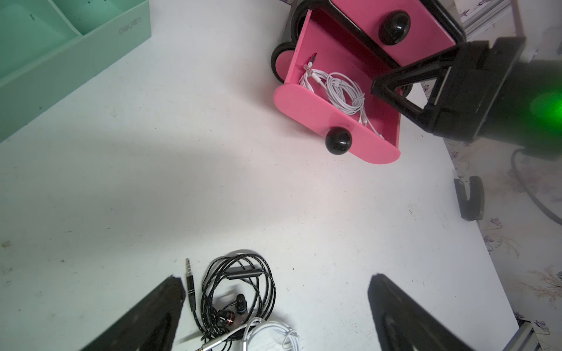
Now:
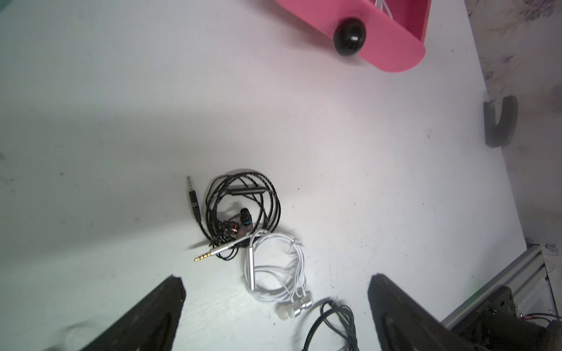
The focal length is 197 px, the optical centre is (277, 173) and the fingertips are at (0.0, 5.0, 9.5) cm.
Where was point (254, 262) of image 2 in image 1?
out of view
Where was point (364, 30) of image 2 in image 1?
[350, 136]
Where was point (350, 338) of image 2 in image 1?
out of view
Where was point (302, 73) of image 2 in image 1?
[297, 158]
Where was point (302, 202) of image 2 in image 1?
[297, 283]
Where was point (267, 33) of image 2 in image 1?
[266, 125]
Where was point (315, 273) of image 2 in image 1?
out of view
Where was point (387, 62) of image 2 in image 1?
[371, 157]
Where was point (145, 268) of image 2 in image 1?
out of view
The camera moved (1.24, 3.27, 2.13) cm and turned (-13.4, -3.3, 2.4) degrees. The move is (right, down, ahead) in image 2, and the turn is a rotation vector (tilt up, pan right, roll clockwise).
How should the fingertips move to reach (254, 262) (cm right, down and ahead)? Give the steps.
Match in image 1: out of view, so can't triangulate
Depth ~ 20.6 cm
Right of the camera ~ -2.4 cm
Down from the camera ~ 8.7 cm
Offset = (right, down, depth) - fingertips = (-2.4, 8.7, 20.6) - (0.0, 5.0, 9.5) = (-2.4, 3.7, 11.1) cm
Between the fingers? no
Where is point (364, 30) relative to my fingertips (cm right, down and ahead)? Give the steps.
Match in image 1: (350, 136)
Lens distortion: small, but non-square pixels can throw off triangulation
Depth ~ 18.3 cm
Right of the camera ~ 8.1 cm
Down from the camera ~ -12.5 cm
Offset = (right, down, depth) - fingertips = (8.1, -12.5, 18.3) - (0.0, 5.0, 9.5) = (8.1, -17.5, 8.8) cm
Between the fingers? no
